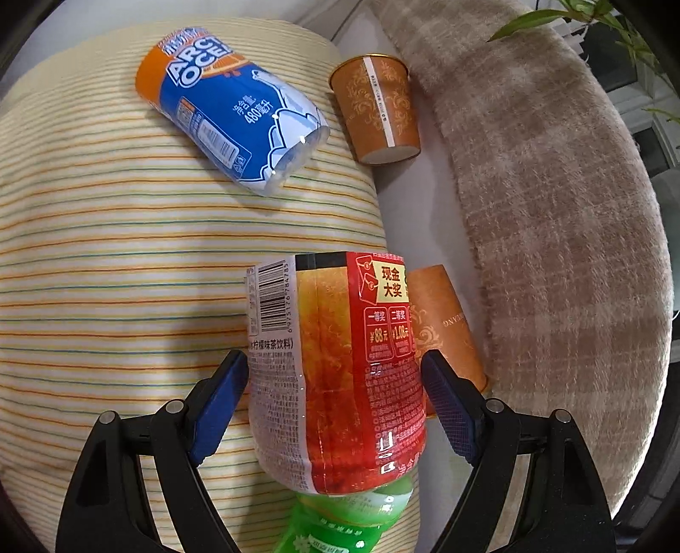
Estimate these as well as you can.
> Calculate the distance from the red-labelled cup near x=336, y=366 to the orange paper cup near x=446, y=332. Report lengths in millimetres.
79 millimetres
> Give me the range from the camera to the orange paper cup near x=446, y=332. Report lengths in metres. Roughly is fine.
0.13 metres
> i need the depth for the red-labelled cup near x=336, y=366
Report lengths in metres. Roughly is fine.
0.08 metres
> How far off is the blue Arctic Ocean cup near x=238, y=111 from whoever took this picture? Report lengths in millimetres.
99 millimetres
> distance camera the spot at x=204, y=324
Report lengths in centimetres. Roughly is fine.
13 centimetres
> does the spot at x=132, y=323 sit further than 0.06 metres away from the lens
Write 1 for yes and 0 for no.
1
